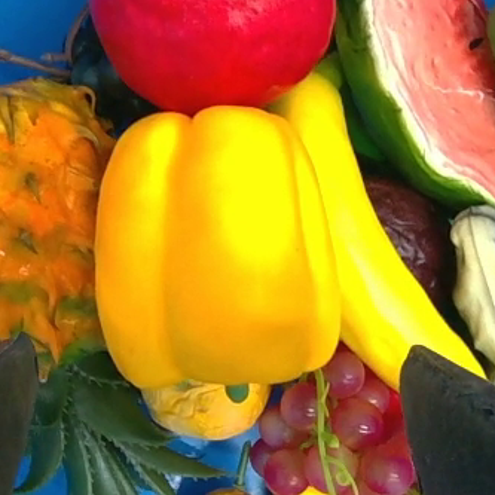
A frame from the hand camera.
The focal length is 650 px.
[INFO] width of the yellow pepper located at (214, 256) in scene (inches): 2.6
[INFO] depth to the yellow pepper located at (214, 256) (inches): 6.6
